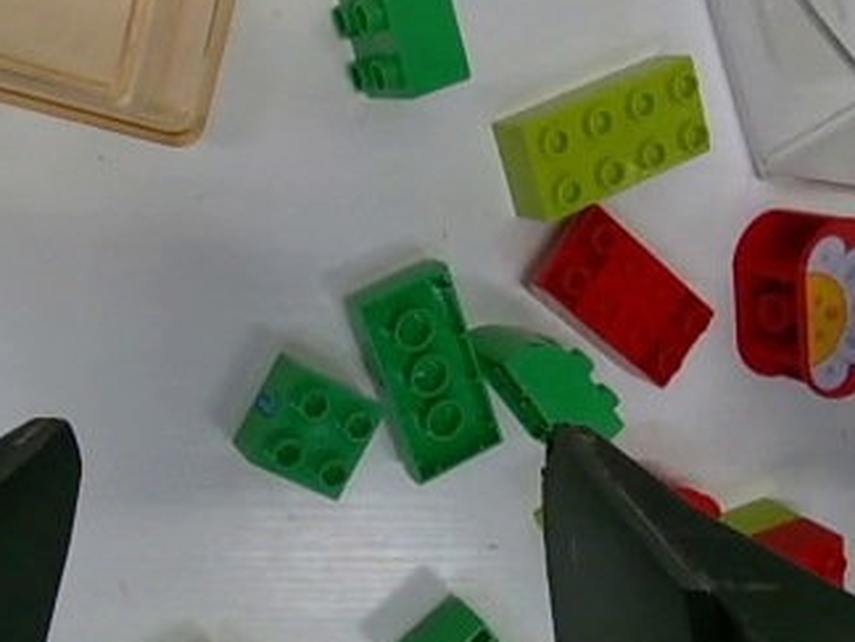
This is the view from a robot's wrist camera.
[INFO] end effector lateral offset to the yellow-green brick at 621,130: Right by 3.7 inches.
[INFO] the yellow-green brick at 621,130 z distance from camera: 12.4 inches.
